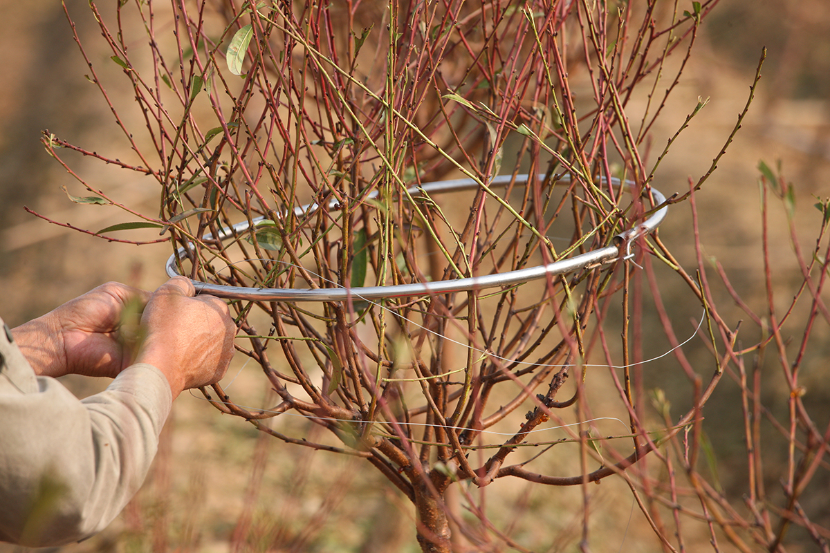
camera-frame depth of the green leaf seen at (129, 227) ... 91.7 centimeters
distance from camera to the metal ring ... 82.4 centimeters
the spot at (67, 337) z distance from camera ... 91.0 centimeters
